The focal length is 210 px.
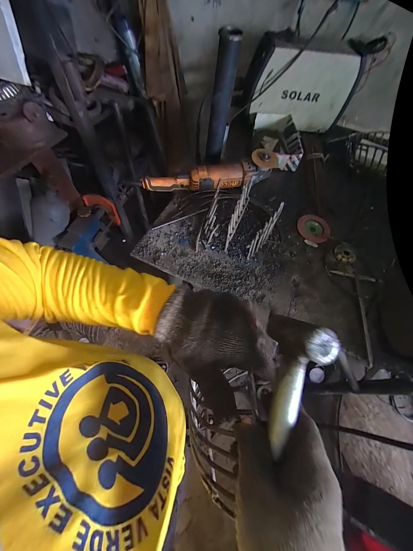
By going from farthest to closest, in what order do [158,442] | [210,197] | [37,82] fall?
[37,82] → [210,197] → [158,442]

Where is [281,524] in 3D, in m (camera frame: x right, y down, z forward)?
(0.053, 0.175, 0.149)

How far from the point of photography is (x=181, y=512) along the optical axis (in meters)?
0.93

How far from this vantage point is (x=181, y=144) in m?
1.14

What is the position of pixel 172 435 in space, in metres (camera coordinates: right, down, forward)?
(-0.044, 0.209, 0.278)

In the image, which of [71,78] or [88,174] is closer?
[71,78]

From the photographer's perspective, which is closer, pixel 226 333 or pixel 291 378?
pixel 291 378

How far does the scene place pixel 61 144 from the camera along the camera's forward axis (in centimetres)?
122.5

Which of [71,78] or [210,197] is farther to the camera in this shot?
[71,78]

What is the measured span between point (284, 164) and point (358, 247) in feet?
1.13

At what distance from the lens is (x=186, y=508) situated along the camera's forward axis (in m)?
0.95

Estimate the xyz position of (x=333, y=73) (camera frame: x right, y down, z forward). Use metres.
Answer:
(0.394, -0.626, 0.658)

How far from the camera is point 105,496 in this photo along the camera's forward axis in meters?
0.17

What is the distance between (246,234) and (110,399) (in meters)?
0.47

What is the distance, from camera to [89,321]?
28.0 cm

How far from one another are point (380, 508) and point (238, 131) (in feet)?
5.47

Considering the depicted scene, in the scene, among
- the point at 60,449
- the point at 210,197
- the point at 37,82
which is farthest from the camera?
the point at 37,82

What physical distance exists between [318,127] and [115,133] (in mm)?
845

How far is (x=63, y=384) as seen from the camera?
0.670 feet

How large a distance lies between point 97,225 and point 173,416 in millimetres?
1142

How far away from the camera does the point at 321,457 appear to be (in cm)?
17.7

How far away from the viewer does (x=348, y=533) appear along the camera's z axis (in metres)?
0.93

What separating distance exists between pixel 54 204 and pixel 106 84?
61.9cm
